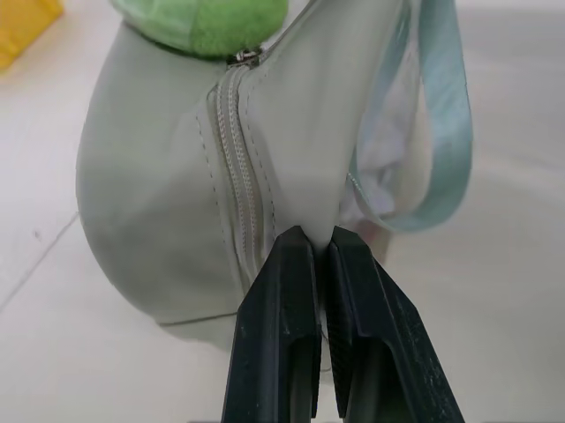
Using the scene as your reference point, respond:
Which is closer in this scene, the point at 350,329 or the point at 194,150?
the point at 350,329

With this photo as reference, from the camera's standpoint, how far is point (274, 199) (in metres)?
0.091

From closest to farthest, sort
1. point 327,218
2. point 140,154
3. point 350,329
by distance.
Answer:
point 350,329
point 327,218
point 140,154

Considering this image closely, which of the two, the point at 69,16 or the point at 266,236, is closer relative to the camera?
the point at 266,236

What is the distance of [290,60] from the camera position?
0.326 feet

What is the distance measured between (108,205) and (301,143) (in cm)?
6.0

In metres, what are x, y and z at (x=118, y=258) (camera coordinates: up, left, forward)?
(-0.015, 0.054, 0.114)

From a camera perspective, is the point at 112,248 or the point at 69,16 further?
the point at 69,16

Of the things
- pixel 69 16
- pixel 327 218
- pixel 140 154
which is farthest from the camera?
pixel 69 16

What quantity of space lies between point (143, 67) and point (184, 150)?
0.131 ft

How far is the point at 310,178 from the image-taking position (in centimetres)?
8.3

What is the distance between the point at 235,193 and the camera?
0.099 m

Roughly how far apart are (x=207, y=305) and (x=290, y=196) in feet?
0.223

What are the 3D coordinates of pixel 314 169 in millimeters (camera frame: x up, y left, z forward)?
(10, -8, 83)

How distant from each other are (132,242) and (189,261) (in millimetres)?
19

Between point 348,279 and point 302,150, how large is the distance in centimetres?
3.4

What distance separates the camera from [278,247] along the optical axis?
79 millimetres

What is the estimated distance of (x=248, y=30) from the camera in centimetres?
11.0

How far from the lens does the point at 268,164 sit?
0.294 ft

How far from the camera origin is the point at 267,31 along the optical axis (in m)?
0.109

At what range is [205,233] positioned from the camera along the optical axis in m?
0.108

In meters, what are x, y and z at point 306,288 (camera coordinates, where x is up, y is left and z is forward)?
(-0.014, -0.005, 0.066)

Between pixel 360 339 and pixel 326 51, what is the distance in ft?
0.243
